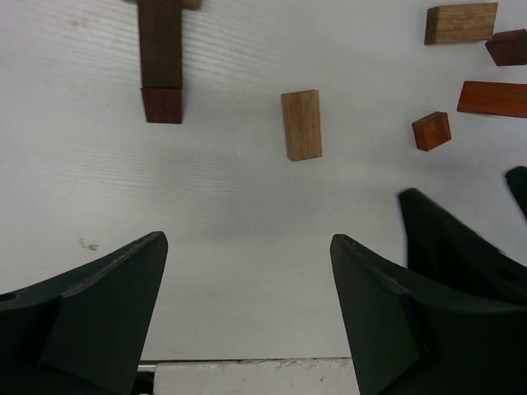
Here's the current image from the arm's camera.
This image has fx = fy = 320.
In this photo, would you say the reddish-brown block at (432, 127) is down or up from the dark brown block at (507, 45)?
down

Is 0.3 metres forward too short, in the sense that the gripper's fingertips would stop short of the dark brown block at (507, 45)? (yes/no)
No

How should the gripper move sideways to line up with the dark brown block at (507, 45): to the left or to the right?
right

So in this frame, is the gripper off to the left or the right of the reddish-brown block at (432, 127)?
left

